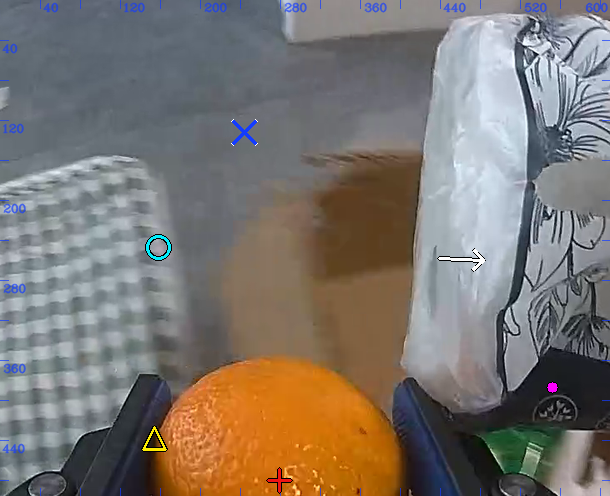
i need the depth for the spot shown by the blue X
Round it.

105 cm

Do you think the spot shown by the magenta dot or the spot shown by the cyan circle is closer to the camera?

the spot shown by the magenta dot

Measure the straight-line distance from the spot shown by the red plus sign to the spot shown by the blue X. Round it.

102 cm

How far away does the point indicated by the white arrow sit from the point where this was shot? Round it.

8 cm

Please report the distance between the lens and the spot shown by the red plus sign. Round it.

8 cm

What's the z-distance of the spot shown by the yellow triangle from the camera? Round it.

9 cm

